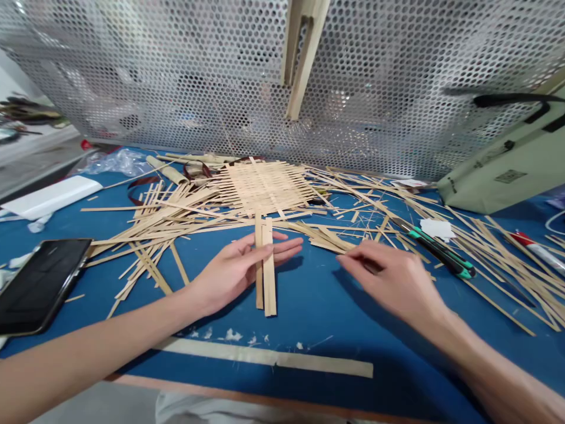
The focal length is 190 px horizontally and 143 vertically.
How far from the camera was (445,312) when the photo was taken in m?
0.207

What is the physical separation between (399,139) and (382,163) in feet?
0.298

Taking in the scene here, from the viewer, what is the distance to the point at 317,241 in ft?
1.186

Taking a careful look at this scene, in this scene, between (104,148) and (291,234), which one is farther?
(104,148)

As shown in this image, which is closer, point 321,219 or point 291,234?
point 291,234

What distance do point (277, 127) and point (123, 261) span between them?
1.636ft

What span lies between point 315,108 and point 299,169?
0.176m

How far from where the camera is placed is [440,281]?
33.8 cm

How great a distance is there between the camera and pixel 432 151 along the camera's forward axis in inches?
20.01

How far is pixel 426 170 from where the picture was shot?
55.7 centimetres

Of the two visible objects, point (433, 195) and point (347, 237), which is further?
point (433, 195)

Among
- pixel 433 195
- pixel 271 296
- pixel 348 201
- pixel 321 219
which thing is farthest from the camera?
pixel 433 195

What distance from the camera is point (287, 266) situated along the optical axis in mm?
319

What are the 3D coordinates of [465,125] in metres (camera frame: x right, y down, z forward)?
(0.402, -0.253, 0.438)

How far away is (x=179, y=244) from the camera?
0.328 meters

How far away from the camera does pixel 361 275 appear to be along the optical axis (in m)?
0.240

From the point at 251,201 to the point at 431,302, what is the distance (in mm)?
340

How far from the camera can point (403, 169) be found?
0.561 metres

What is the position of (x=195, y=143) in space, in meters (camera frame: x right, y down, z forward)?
(-0.259, -0.268, 0.535)

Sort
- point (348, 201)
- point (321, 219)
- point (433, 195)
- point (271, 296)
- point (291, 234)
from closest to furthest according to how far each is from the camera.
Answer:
point (271, 296), point (291, 234), point (321, 219), point (348, 201), point (433, 195)

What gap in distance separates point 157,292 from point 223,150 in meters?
0.483

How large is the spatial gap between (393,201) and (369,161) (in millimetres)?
170

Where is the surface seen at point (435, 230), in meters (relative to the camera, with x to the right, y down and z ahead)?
(0.328, 0.053, 0.421)
